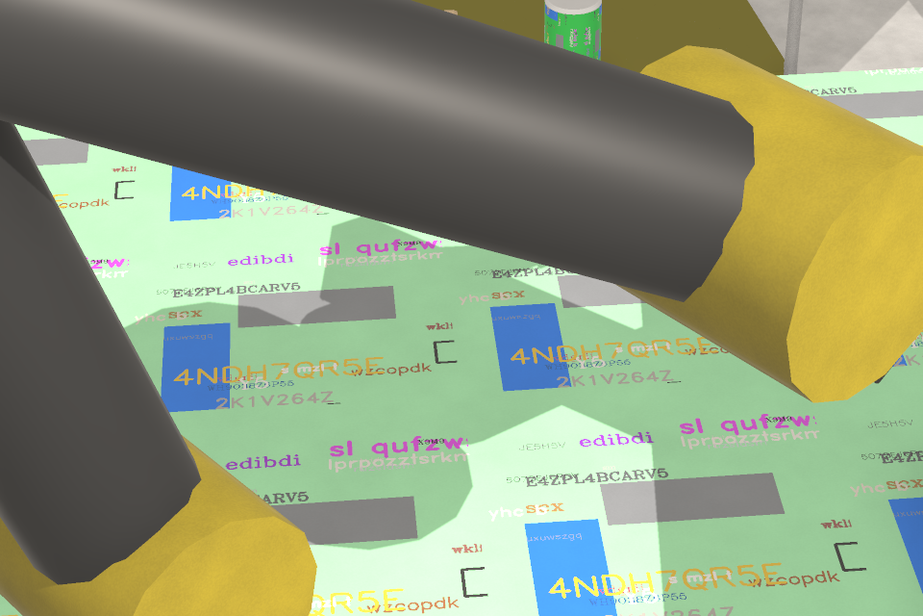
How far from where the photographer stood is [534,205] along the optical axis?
59.4 centimetres

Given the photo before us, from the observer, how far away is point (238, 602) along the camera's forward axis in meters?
0.699

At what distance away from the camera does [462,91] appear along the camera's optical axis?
1.897 feet

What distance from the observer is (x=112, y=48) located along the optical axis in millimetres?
537

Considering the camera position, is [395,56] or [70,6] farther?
[395,56]

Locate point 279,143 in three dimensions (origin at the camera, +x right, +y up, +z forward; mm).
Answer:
(-48, 43, 564)

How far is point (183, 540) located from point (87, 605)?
0.127 ft

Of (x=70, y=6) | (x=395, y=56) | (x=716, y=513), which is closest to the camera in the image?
(x=70, y=6)

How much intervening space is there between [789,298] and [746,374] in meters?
0.355

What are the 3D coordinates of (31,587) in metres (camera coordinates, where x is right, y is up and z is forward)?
(-0.141, -0.092, 0.703)

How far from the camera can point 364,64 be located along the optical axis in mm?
566

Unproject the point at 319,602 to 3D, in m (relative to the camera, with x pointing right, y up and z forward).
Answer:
(-0.056, -0.116, 0.843)

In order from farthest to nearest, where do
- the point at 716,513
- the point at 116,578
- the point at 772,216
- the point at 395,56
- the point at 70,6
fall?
the point at 716,513 → the point at 116,578 → the point at 772,216 → the point at 395,56 → the point at 70,6

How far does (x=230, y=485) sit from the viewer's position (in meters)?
0.703

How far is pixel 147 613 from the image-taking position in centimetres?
67.1

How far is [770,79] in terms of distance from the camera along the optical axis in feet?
2.150

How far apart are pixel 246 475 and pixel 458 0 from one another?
84.87 inches

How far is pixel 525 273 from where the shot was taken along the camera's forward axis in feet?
3.353

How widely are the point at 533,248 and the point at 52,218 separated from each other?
0.136 meters

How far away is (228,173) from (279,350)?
406 millimetres

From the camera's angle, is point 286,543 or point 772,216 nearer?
point 772,216

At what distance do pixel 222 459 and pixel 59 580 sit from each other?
231mm
